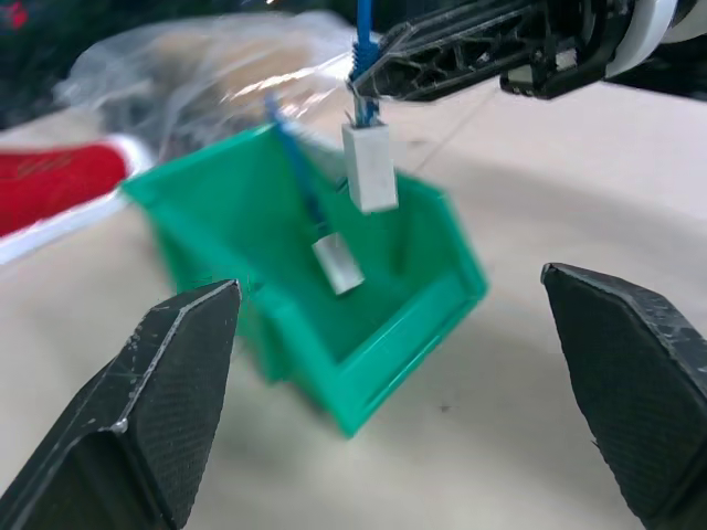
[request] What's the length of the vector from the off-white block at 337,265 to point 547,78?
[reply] 15.8 cm
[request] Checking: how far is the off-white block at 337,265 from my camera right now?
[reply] 27.4 cm
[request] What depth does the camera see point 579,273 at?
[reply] 8.8 cm
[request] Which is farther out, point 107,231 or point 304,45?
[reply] point 304,45
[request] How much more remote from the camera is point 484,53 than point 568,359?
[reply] 5.3 cm
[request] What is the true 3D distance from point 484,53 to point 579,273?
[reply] 9.2 cm
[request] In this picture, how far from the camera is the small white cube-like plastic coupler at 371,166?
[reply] 18.1 cm
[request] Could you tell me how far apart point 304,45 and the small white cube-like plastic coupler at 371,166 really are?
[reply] 34.5 cm
